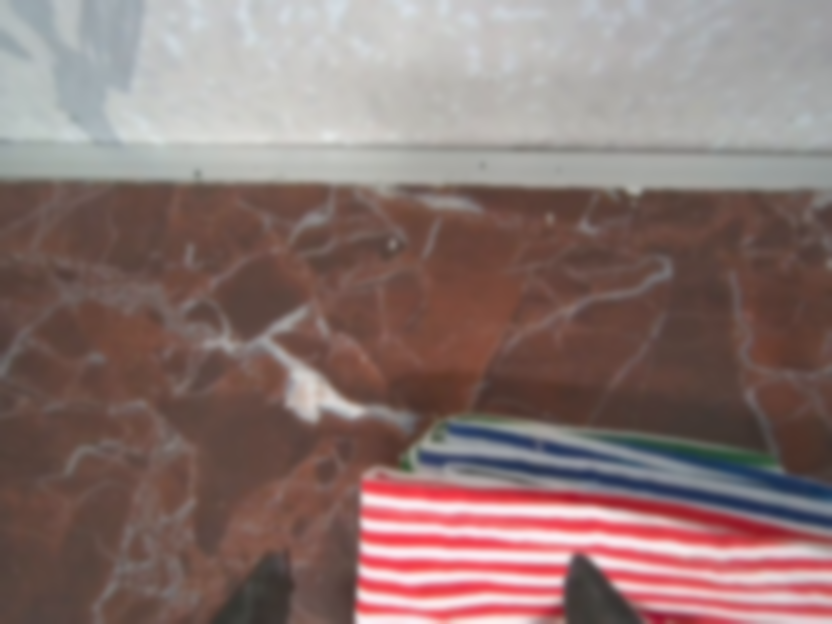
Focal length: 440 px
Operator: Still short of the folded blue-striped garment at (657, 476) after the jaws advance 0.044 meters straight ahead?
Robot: Yes
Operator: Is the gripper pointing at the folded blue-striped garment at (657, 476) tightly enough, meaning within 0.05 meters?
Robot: No
